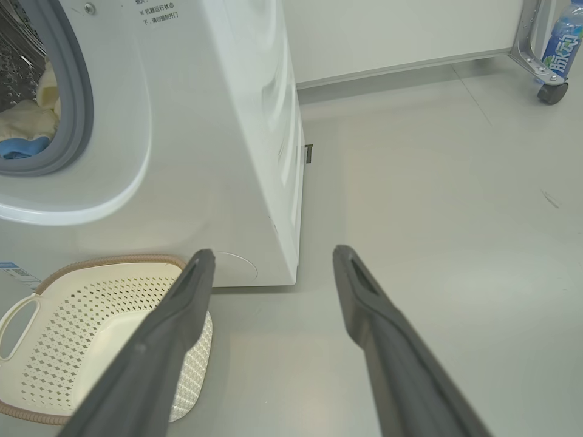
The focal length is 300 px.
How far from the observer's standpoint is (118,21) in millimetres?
226

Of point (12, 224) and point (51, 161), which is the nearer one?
point (51, 161)

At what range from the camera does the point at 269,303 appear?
514 mm

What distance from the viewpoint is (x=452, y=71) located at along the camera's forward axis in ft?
2.98

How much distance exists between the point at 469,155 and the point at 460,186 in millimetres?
104

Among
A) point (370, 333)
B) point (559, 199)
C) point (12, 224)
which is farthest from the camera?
point (559, 199)

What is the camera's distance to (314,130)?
83.6 cm

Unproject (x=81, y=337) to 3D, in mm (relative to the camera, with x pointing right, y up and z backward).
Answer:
(-373, -213, -508)

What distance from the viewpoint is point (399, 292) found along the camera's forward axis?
48.8cm

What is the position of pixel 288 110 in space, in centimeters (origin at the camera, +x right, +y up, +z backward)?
(-0.4, 18.9, -52.9)

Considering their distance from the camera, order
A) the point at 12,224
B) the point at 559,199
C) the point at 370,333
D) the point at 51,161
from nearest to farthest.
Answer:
1. the point at 370,333
2. the point at 51,161
3. the point at 12,224
4. the point at 559,199

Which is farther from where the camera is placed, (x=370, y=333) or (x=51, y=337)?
(x=51, y=337)

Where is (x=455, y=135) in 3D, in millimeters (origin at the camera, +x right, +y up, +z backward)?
(385, 195, -720)

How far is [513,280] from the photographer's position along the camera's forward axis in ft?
1.55

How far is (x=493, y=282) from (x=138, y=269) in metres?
0.56

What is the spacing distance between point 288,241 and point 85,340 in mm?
412

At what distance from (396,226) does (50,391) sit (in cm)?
65.0

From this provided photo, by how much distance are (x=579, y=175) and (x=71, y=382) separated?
0.99 m

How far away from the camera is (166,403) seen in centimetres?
6.6

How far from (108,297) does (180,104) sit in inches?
16.49

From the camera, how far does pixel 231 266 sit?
1.539 feet

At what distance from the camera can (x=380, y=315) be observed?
0.08 meters
